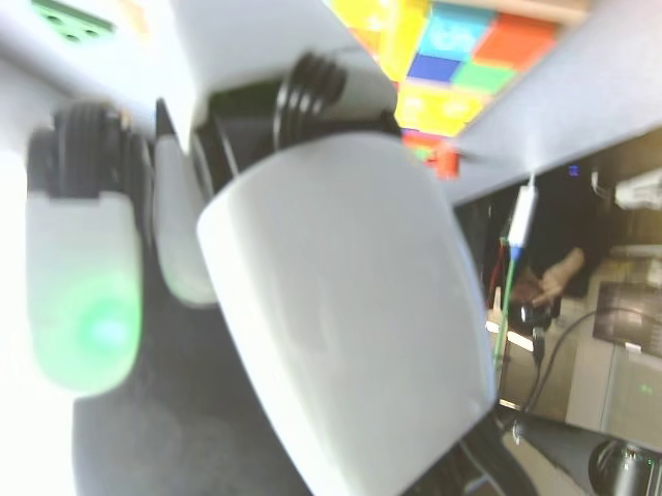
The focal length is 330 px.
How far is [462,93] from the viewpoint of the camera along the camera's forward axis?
21.1 cm

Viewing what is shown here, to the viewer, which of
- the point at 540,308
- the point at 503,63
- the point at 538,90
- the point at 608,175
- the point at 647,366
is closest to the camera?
the point at 503,63

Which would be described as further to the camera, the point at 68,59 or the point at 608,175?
the point at 608,175

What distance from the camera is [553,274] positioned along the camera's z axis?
3.819ft

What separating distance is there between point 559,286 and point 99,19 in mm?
1375

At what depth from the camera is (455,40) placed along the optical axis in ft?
0.527

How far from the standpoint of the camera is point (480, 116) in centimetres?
32.2

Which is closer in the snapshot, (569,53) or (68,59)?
(569,53)

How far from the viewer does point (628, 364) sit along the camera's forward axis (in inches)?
75.28

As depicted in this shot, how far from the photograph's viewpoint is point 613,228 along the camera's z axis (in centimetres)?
125.7

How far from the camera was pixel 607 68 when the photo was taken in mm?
219

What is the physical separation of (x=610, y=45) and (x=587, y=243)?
129.1cm

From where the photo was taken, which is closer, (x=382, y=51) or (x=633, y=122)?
(x=382, y=51)

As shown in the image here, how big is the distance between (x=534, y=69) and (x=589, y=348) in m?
2.573

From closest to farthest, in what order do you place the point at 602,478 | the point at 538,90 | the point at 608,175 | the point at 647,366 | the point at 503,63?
the point at 503,63
the point at 538,90
the point at 602,478
the point at 608,175
the point at 647,366

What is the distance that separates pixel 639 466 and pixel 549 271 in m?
0.926

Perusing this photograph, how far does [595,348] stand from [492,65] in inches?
103.03

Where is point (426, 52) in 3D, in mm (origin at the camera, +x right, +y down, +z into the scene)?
(50, -116, 173)

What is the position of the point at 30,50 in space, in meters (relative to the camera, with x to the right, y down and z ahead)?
(-0.272, -0.195, 0.271)

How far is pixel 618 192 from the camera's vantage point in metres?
0.898

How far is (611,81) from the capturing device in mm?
232

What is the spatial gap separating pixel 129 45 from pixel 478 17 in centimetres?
27.0

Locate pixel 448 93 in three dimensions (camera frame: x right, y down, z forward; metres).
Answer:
(0.076, -0.115, 0.214)
